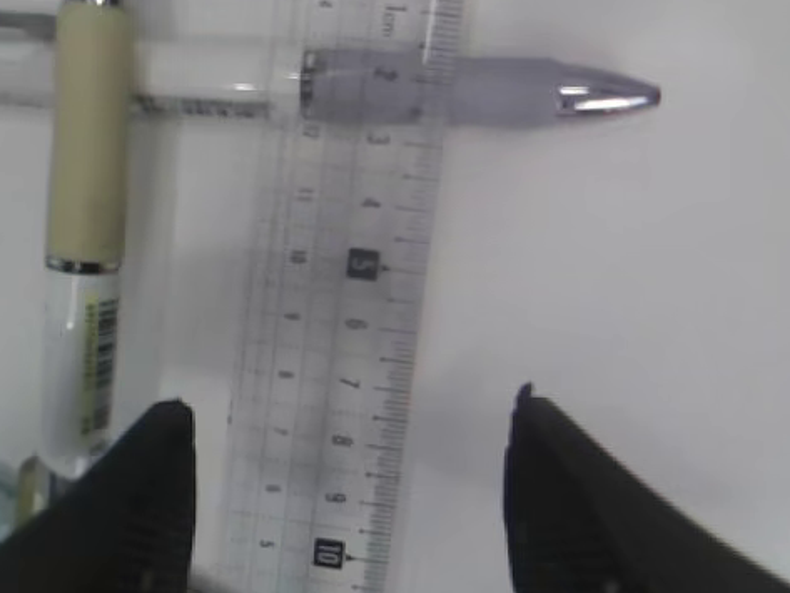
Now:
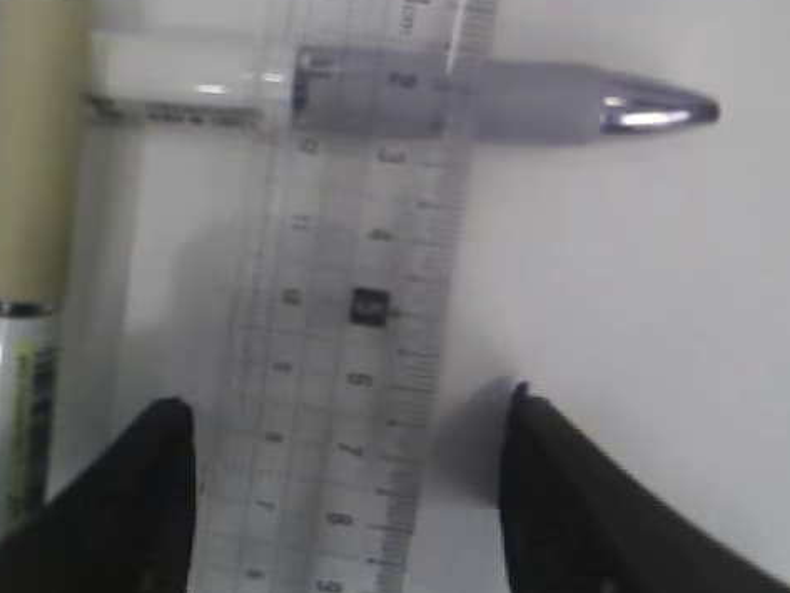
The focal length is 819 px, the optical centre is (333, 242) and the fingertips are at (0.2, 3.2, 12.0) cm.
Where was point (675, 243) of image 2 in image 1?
[628, 210]
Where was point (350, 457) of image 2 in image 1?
[349, 389]
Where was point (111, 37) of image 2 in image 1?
[149, 45]
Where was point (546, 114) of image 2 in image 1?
[509, 101]
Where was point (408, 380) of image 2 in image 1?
[396, 323]
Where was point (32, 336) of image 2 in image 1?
[97, 289]
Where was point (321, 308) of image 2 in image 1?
[323, 266]
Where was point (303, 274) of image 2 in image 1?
[308, 238]
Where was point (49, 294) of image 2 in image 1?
[109, 256]
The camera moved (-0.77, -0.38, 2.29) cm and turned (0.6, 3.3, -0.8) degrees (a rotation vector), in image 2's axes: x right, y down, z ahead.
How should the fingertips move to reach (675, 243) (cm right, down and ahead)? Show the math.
In image 1: (628, 210)
Lens distortion: small
Corrected for the turn = (628, 210) rotated by (-0.6, -3.3, 0.8) degrees = (576, 223)
Shift in x = 576 - 675 = -99 px
Pixels from centre = 576 - 333 = 243 px
Depth = (focal length * move right - pixels from centre * move ahead) / shift = (819 * (-0.77) - 243 * 2.29) / (-99) = (-630.63 - 556.47) / (-99) = -1187.1 / (-99) = 12.0 cm
Right of the camera = (x - centre x) * depth / focal length = (675 - 333) * 12.0 / 819 = 5.0 cm
Down from the camera = (y - centre y) * depth / focal length = (243 - 242) * 12.0 / 819 = 0.0 cm
Offset = (right, down, depth) - fingertips = (5.0, 0.0, 12.0) - (0.2, 3.2, 12.0) = (4.8, -3.2, 0.0) cm
Is that point where the fingertips would close? no
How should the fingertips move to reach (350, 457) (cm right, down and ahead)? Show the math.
In image 1: (349, 389)
Lens distortion: small
Corrected for the turn = (349, 389) rotated by (-0.6, -3.3, 0.8) degrees = (300, 398)
Shift in y = 398 - 457 = -59 px
Pixels from centre = 398 - 242 = 156 px
Depth = (focal length * move down - pixels from centre * move ahead) / shift = (819 * (-0.38) - 156 * 2.29) / (-59) = (-311.22 - 357.24) / (-59) = -668.46 / (-59) = 11.3 cm
Right of the camera = (x - centre x) * depth / focal length = (350 - 333) * 11.3 / 819 = 0.2 cm
Down from the camera = (y - centre y) * depth / focal length = (457 - 242) * 11.3 / 819 = 3.0 cm
Offset = (right, down, depth) - fingertips = (0.2, 3.0, 11.3) - (0.2, 3.2, 12.0) = (0.0, -0.2, -0.7) cm
Is that point where the fingertips would close? yes
